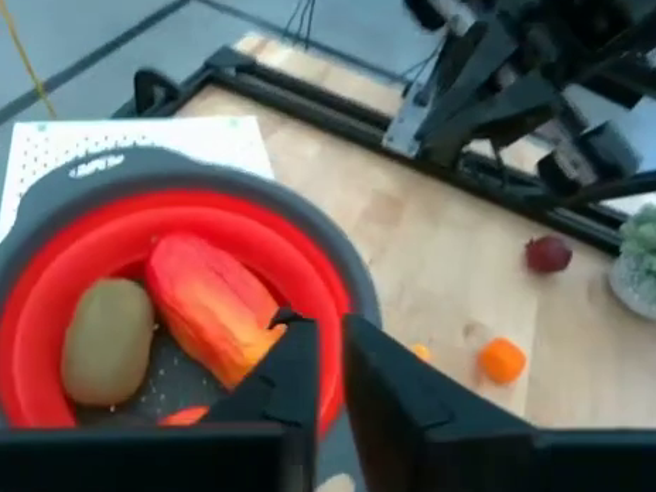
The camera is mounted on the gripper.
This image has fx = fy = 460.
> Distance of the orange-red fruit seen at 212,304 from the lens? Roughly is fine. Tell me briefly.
Close to 25 centimeters.
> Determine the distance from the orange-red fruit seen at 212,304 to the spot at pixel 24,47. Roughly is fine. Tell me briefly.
Somewhere around 235 centimeters.
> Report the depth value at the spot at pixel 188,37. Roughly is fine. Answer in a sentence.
It's about 227 centimeters away.
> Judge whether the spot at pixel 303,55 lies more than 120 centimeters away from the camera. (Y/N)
N
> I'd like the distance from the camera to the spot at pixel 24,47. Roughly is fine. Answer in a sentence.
I'd say 195 centimeters.
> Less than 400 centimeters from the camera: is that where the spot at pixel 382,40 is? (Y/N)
Y
